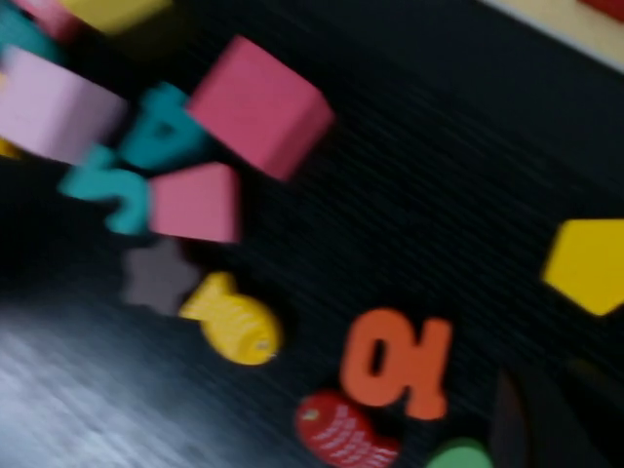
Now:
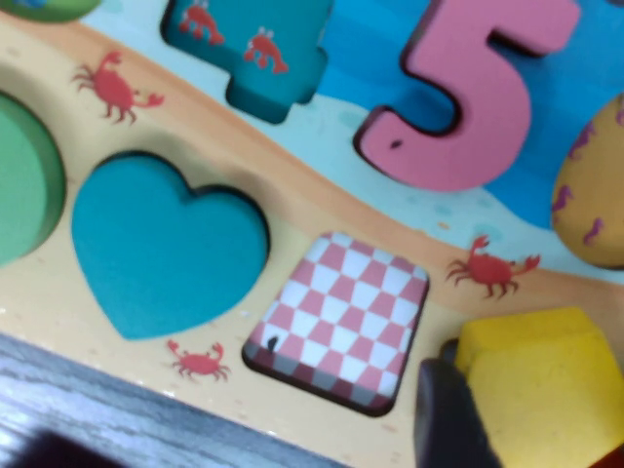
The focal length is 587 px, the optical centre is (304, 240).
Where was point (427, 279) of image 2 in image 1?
out of view
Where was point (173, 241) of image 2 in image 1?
out of view
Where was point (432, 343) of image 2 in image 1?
out of view
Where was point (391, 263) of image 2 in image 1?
out of view
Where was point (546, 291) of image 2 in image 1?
out of view
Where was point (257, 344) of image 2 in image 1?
out of view
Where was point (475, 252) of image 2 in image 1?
out of view
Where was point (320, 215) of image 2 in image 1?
out of view
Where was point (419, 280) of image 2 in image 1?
out of view
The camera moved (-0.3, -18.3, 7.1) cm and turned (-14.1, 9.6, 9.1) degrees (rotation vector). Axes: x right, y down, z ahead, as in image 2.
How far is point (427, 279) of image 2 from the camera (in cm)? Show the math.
Match in image 1: out of view, so can't triangulate
Depth by eye ≈ 10.8 cm
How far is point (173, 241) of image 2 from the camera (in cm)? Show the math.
Match in image 1: out of view, so can't triangulate
Depth by eye ≈ 9.7 cm
